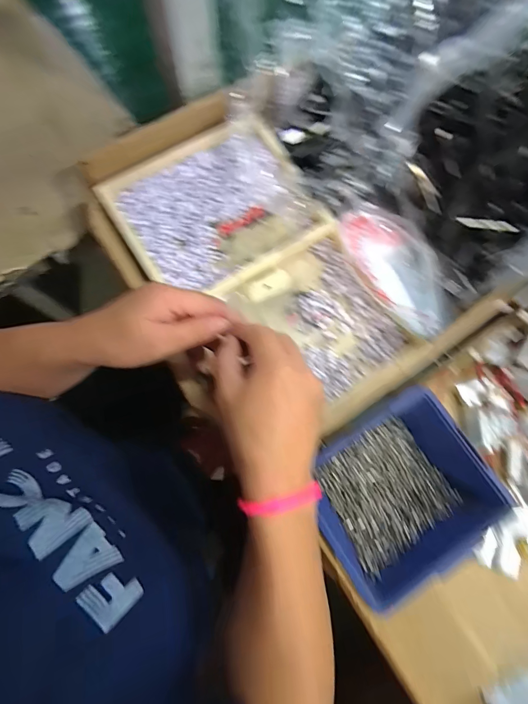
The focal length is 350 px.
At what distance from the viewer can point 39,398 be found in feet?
0.960

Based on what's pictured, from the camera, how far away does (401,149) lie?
1.116 feet

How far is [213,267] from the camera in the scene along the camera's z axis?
372 mm

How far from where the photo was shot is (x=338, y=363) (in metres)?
0.352

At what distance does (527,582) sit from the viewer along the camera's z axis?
331 mm

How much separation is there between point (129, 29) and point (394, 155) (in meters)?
0.401

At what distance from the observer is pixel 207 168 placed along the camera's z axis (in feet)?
1.279

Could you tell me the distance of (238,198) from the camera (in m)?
0.389

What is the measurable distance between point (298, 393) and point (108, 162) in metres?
0.313

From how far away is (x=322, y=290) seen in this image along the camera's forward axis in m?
0.373

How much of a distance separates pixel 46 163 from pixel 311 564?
0.486m

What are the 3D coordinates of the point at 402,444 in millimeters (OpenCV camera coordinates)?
(129, 86, 328)

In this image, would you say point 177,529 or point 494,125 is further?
point 177,529

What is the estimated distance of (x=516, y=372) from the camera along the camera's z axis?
350 millimetres

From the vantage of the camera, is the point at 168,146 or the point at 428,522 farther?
the point at 168,146

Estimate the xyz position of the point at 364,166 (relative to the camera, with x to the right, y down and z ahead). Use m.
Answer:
(0.102, -0.190, 0.359)

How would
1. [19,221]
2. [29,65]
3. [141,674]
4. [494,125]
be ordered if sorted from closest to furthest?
1. [141,674]
2. [494,125]
3. [19,221]
4. [29,65]

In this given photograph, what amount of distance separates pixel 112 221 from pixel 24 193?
126 millimetres

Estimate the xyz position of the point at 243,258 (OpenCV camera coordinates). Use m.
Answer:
(-0.022, -0.101, 0.380)

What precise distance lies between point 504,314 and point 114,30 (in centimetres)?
59.5

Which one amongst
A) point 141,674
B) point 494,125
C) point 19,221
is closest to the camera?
point 141,674

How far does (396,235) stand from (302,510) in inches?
10.82
